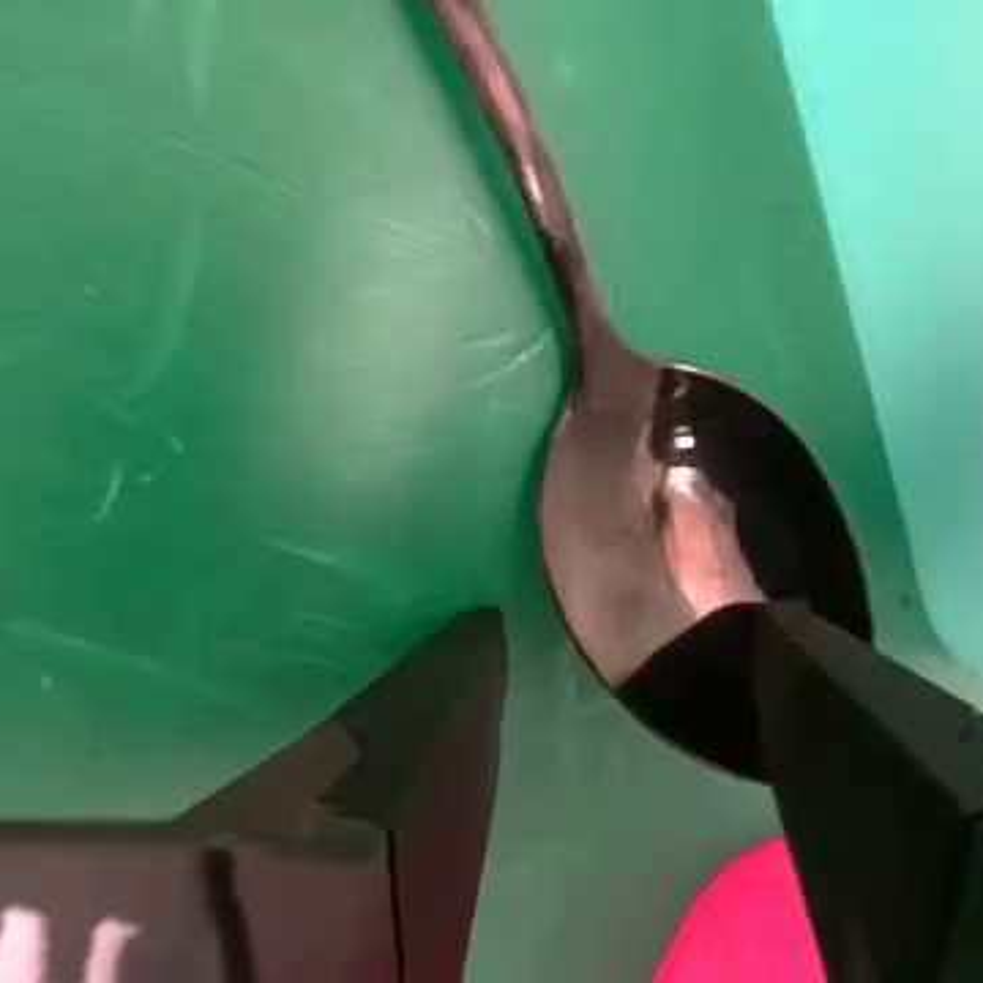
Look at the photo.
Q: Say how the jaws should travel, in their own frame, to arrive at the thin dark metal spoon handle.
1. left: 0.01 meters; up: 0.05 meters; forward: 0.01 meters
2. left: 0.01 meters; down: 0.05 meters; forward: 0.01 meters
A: 1
